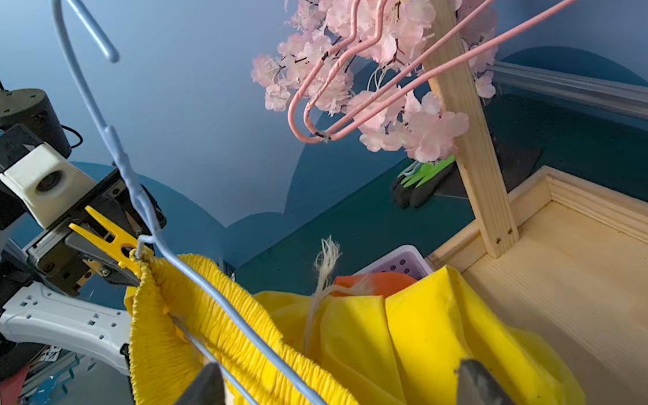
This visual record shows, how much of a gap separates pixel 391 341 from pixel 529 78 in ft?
2.048

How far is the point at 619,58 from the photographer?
0.573m

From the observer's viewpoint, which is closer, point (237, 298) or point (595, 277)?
point (237, 298)

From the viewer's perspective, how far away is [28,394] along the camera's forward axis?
0.843 m

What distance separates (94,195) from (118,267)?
6.2 cm

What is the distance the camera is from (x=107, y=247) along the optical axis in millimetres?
312

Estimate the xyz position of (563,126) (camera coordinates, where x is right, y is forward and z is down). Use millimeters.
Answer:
(443, 697, -132)

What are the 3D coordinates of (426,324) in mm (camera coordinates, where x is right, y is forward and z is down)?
(78, 298, 84)

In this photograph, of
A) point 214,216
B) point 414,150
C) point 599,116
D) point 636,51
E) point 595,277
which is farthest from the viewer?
point 214,216

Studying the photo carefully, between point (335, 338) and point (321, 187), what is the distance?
589 mm

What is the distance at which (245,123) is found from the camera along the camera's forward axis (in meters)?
0.798

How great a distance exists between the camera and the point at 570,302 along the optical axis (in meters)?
0.454

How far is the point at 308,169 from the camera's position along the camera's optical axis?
875 mm

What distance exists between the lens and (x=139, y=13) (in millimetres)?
670

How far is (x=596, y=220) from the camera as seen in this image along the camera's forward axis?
509 millimetres

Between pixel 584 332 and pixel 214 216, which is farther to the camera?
pixel 214 216

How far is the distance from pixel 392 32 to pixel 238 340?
0.282 m
